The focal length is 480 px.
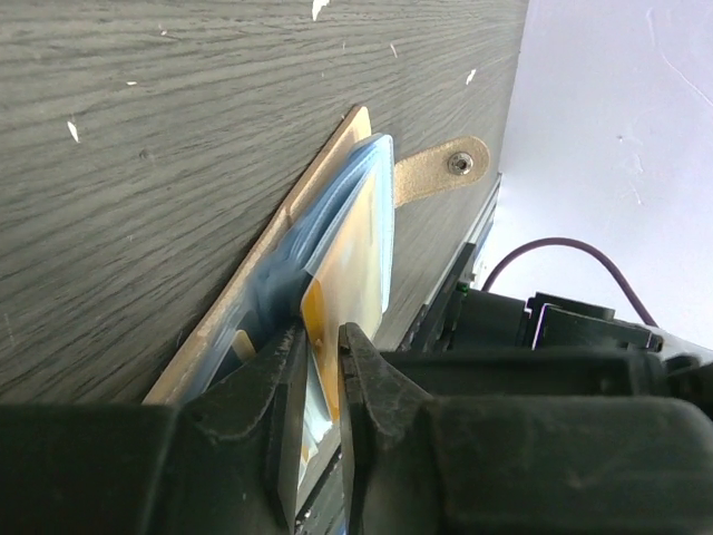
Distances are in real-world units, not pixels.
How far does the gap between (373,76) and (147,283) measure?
0.390 ft

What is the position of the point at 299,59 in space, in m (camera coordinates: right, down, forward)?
(-0.015, -0.053, 0.123)

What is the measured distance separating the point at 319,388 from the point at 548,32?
1.825ft

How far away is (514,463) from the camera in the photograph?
32 mm

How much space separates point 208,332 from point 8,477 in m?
0.076

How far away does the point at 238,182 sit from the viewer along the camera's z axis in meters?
0.110

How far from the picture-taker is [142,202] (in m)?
0.084

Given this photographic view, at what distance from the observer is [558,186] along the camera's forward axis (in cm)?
64.2

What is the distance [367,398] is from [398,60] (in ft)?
0.499

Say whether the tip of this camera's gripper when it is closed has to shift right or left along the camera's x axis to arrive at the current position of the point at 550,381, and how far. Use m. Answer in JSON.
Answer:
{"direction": "right", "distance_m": 0.068}

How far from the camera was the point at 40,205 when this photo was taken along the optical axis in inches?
2.60

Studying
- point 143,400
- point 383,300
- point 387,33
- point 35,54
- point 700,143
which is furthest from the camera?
point 700,143

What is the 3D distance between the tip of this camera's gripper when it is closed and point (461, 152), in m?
0.100

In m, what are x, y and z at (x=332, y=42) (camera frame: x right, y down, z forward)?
(-0.007, -0.064, 0.137)

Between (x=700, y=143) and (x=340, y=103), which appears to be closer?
(x=340, y=103)

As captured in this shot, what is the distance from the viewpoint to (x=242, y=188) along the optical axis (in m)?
0.112

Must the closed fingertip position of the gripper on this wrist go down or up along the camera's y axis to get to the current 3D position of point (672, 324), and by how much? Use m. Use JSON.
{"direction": "down", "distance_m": 0.059}

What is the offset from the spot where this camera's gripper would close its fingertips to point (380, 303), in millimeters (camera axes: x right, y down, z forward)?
(21, -4, 48)

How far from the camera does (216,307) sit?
0.355 feet

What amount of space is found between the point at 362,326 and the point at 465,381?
1.93 inches

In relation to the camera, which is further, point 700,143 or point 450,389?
point 700,143

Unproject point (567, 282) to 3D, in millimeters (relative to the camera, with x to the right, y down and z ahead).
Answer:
(298, 21, 701)

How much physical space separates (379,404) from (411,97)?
0.569ft

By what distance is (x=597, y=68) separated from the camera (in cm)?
56.1

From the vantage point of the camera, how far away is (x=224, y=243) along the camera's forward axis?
0.110m

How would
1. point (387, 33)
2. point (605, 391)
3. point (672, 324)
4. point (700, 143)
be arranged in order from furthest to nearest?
point (672, 324) → point (700, 143) → point (387, 33) → point (605, 391)

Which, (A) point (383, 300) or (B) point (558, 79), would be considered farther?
(B) point (558, 79)
